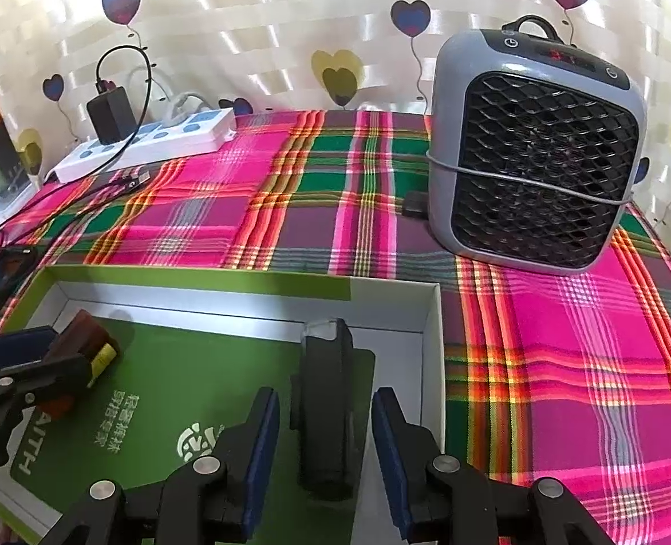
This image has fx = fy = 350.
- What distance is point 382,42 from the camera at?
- 32.8 centimetres
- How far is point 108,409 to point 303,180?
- 21.6 centimetres
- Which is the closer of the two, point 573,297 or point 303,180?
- point 573,297
